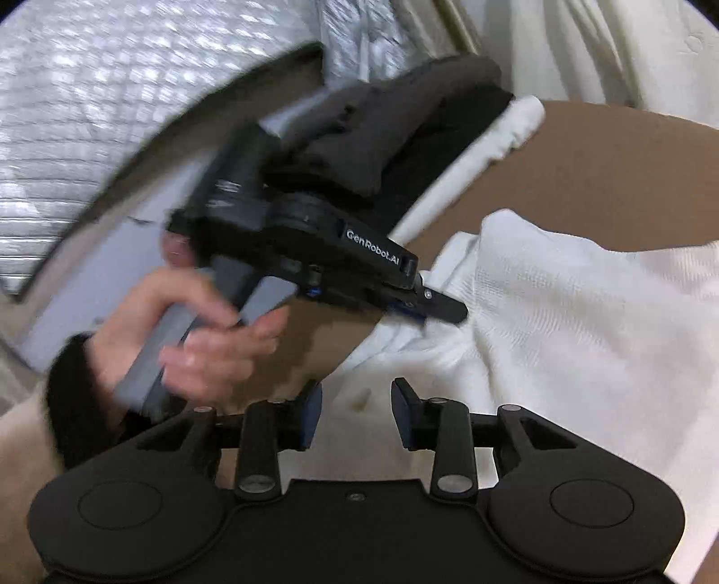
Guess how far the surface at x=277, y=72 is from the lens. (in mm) I'd estimate 846 mm.
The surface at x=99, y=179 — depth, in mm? About 665 mm from the camera.
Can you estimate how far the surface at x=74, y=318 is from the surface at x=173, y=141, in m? Approximately 0.647 m.
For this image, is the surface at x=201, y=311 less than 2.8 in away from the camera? Nope.
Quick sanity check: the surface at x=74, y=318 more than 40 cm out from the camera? Yep.
